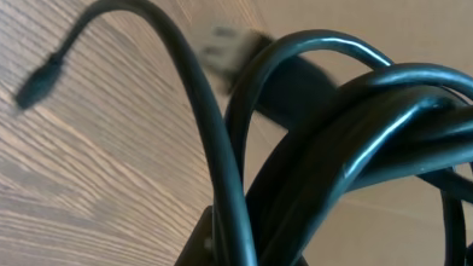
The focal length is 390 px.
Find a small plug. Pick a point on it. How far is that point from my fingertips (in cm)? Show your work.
Where the fingertips would meet: pixel (247, 229), depth ≈ 9.5 cm
Small plug: pixel (34, 91), depth ≈ 35.1 cm
Forward = object depth - fingertip depth = 35.1 - 9.5 = 25.6 cm
Right of the fingertips ≈ -19.4 cm
Down from the fingertips ≈ -3.3 cm
Straight-line distance = √(forward² + right² + down²) = √(25.6² + (-19.4)² + (-3.3)²) = 32.3 cm
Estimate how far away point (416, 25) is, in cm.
64.8
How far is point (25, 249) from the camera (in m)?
0.36
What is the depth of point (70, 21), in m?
0.38
